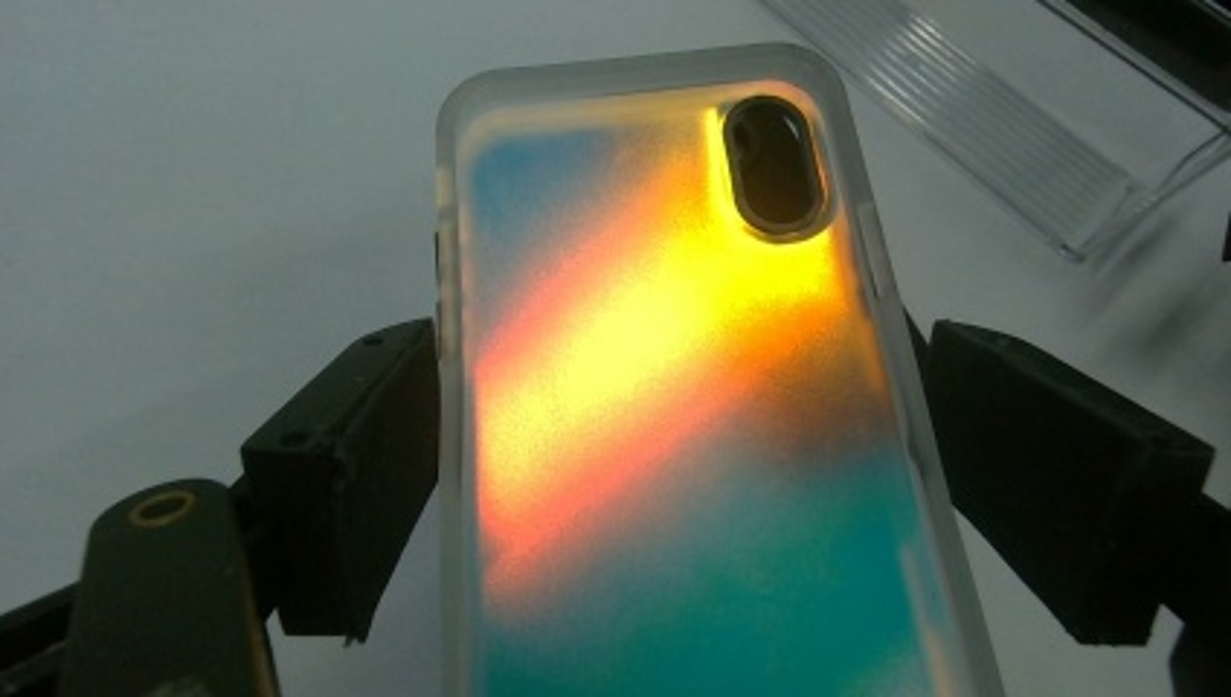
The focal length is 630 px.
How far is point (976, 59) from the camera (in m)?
0.344
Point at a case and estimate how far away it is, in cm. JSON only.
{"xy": [683, 405], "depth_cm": 8.5}
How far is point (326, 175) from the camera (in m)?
0.208
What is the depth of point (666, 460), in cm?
8.3
